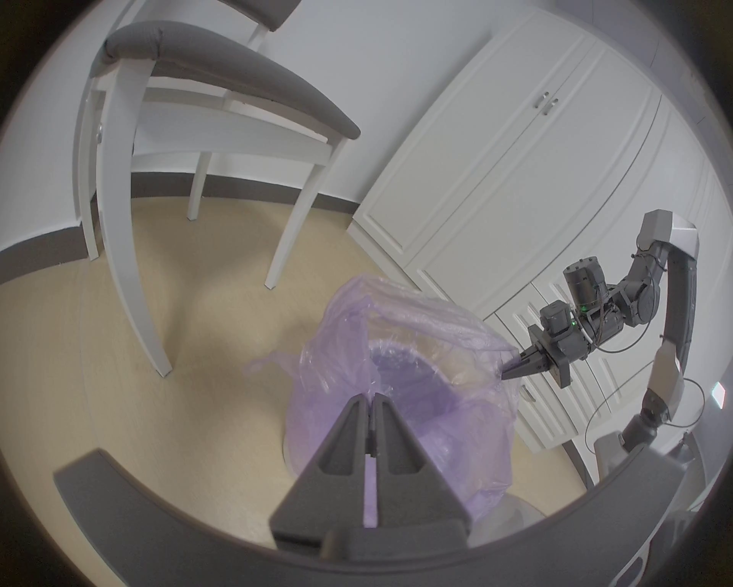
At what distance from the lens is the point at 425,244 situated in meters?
0.815

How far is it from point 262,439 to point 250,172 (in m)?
0.872

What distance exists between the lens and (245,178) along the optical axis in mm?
648

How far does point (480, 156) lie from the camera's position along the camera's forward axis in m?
0.603

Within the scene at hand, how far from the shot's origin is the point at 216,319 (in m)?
0.369

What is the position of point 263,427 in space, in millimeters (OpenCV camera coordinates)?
(-187, 240, 295)

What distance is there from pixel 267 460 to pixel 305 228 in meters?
0.826

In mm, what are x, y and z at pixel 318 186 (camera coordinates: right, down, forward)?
(-97, -218, 361)

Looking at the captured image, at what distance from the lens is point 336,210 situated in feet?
3.834

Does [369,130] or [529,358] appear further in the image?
[369,130]

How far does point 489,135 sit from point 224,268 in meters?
1.018

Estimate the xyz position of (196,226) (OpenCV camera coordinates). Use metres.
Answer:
(-0.527, -0.211, 0.477)

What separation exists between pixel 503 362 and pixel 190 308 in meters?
0.582

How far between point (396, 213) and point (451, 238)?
0.905 ft

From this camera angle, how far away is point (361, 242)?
1.013m

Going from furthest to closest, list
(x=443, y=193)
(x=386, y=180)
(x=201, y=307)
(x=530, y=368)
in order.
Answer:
(x=386, y=180) → (x=443, y=193) → (x=201, y=307) → (x=530, y=368)

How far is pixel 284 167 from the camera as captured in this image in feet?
2.392

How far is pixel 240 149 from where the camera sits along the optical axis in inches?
5.93

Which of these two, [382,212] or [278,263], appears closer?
[278,263]

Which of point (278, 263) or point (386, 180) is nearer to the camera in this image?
point (278, 263)

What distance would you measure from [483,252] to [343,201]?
2.807 feet

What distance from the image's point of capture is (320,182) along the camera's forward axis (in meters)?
0.357

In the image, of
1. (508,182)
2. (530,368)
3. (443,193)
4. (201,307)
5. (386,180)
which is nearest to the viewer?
(530,368)
